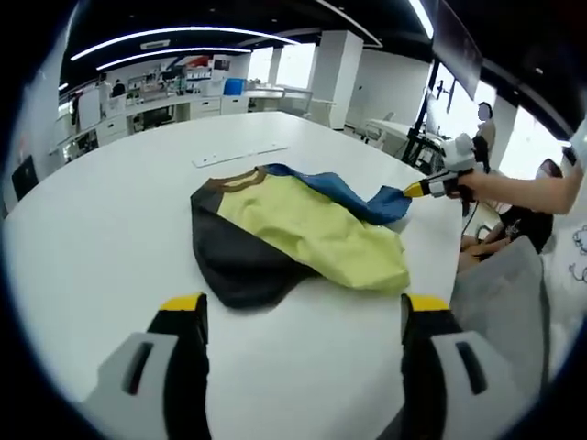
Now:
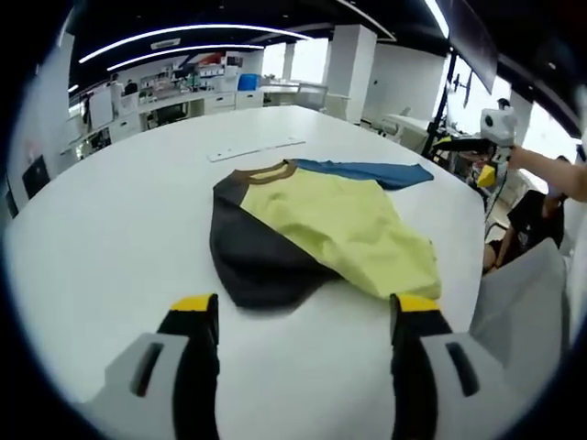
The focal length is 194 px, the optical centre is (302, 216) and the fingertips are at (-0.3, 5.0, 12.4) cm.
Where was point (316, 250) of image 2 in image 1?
[292, 250]
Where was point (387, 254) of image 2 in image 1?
[357, 249]
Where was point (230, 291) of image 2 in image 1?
[216, 291]
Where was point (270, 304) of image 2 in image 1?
[253, 302]
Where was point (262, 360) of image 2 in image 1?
[249, 354]
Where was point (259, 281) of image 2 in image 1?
[241, 282]
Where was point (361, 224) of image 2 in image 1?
[331, 224]
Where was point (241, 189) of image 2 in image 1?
[217, 197]
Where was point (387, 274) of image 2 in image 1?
[359, 267]
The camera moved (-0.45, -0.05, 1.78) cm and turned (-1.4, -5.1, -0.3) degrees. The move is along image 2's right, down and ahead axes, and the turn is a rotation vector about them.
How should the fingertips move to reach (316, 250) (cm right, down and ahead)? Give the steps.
Same point in image 1: (292, 250)
Lens distortion: small
Corrected for the turn = (292, 250) rotated by (1.4, 5.1, 0.3) degrees = (309, 245)
Disparity in x = 309 - 316 = -7 px, too small to triangulate
Depth by eye ≈ 21.9 cm
Right of the camera = (x - centre x) × depth / focal length = (316 - 302) × 21.9 / 194 = 1.6 cm
Down from the camera = (y - centre y) × depth / focal length = (250 - 216) × 21.9 / 194 = 3.8 cm
Offset = (right, down, depth) - fingertips = (1.6, 3.8, 21.9) - (-0.3, 5.0, 12.4) = (1.9, -1.2, 9.5) cm
Between the fingers? no
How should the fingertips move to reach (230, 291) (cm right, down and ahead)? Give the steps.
Same point in image 1: (216, 291)
Lens distortion: too large to triangulate
Depth by eye ≈ 17.6 cm
Right of the camera ≈ -7.2 cm
Down from the camera ≈ 7.6 cm
Offset = (right, down, depth) - fingertips = (-7.2, 7.6, 17.6) - (-0.3, 5.0, 12.4) = (-6.9, 2.6, 5.2) cm
Between the fingers? no
